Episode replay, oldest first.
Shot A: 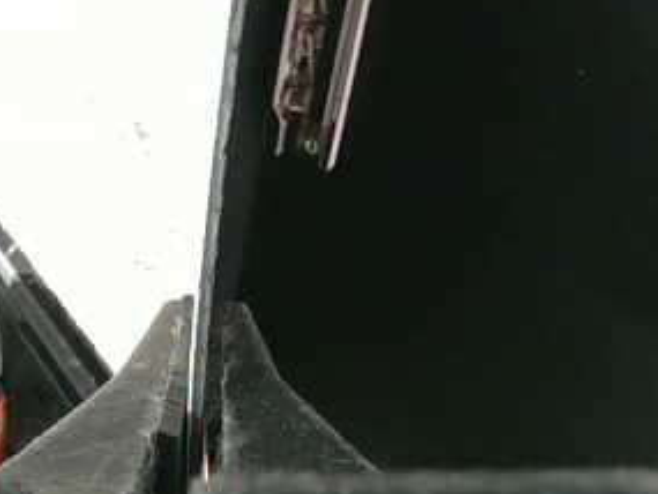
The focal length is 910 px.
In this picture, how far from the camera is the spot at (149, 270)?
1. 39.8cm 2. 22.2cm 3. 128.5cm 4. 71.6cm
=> 1. 39.8cm
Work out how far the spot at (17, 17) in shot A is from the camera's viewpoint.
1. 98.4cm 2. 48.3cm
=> 2. 48.3cm
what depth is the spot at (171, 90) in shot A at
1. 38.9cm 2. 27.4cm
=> 1. 38.9cm
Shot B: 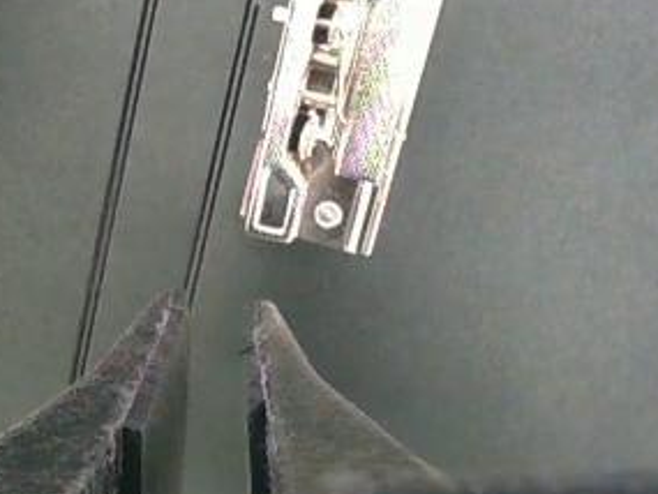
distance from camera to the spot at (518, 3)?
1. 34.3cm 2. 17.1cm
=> 2. 17.1cm
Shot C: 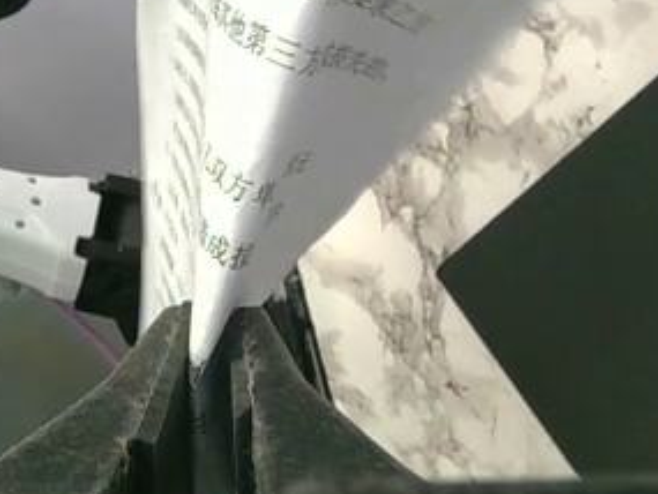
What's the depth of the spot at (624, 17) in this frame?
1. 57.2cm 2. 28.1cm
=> 1. 57.2cm
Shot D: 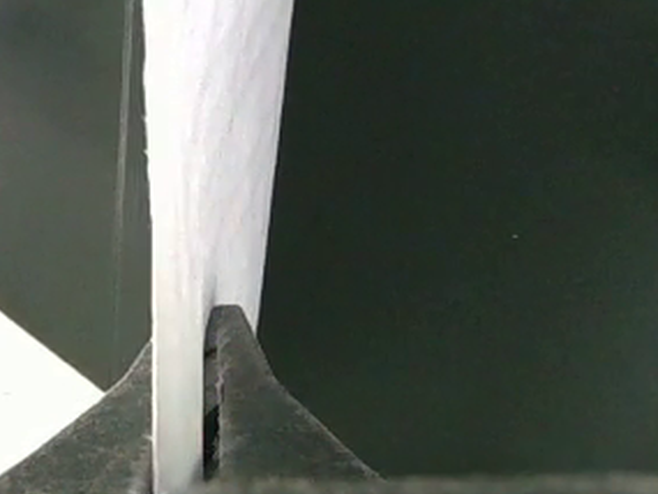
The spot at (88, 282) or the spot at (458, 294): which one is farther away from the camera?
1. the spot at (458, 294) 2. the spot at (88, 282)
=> 2. the spot at (88, 282)
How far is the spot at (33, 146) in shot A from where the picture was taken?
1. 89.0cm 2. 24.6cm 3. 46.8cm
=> 3. 46.8cm
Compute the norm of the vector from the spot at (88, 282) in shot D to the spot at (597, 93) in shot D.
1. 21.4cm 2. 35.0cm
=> 1. 21.4cm
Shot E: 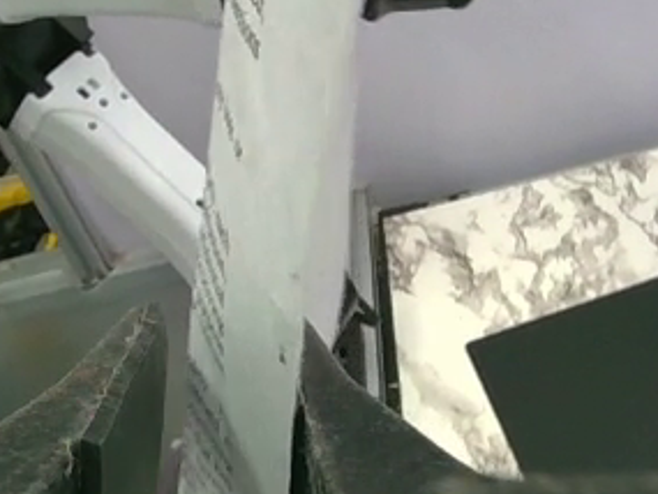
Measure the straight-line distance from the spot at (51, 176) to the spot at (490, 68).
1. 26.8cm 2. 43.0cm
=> 2. 43.0cm
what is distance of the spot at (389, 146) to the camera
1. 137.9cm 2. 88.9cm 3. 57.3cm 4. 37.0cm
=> 2. 88.9cm
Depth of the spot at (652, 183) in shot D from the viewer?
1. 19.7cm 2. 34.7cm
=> 1. 19.7cm
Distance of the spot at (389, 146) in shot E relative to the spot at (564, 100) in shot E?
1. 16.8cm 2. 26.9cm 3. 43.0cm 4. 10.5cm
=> 1. 16.8cm
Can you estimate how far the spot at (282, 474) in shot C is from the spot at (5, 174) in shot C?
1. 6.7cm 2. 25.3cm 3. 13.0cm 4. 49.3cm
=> 4. 49.3cm
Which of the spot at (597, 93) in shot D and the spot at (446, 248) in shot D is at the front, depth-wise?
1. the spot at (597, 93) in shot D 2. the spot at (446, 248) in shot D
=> 1. the spot at (597, 93) in shot D
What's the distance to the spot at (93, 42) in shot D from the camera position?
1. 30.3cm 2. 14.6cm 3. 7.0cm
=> 1. 30.3cm
